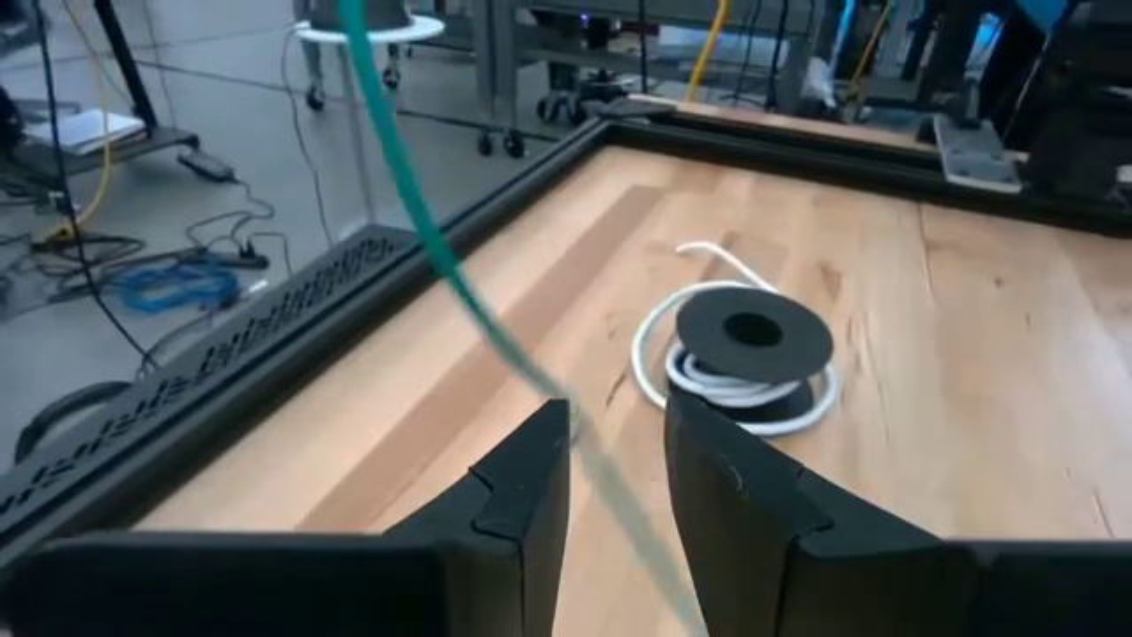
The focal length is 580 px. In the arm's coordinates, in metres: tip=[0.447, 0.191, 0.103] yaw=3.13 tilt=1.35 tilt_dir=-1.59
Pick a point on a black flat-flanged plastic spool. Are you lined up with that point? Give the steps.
Black flat-flanged plastic spool: pixel (756, 337)
Where the gripper would land if lowered straight down: below the picture
Error right in the picture ≈ 0.076 m
Error up in the picture ≈ 0.136 m
Picture right, in the arm's axes = (cos(yaw), sin(yaw)) = (cos(3.13), sin(3.13)) = (-1.000, 0.012)
Picture up, in the arm's axes = (-sin(yaw), cos(yaw)) = (-0.012, -1.000)
Move = error right × picture right + error up × picture up = 0.076 × (-1.000, 0.012) + 0.136 × (-0.012, -1.000) = (-0.078, -0.135) m
New position = tip + move = (0.447, 0.191) + (-0.078, -0.135) = (0.369, 0.056) m
Length of the move = √((-0.078)² + (-0.135)²) = 0.156 m
Lined up (within 0.02 m)? 0.156 ≥ 0.02, so no
